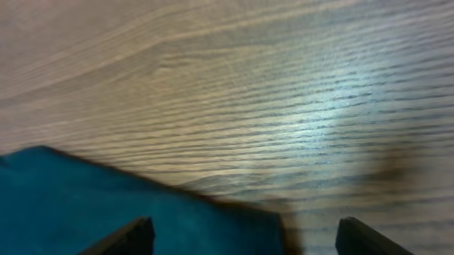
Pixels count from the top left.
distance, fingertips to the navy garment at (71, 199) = 0.211 m
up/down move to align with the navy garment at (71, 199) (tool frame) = 0.076 m down
